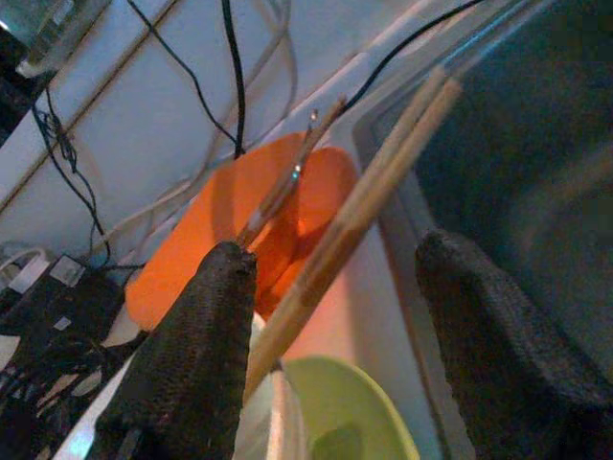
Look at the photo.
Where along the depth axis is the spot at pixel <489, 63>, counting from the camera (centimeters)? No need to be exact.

approximately 32 cm

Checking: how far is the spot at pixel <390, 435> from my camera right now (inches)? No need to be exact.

approximately 6 in

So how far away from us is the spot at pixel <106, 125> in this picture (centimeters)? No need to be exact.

approximately 44 cm

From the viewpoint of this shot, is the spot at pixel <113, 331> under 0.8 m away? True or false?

true

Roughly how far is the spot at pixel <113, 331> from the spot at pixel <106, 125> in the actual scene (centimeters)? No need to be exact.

approximately 25 cm

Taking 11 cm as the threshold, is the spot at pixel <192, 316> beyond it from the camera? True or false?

false

